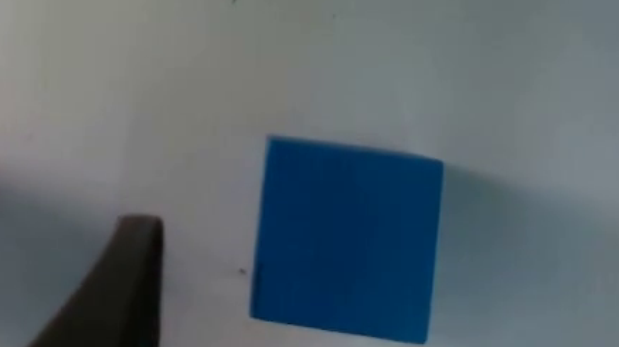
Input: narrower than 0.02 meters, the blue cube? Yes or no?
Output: No.
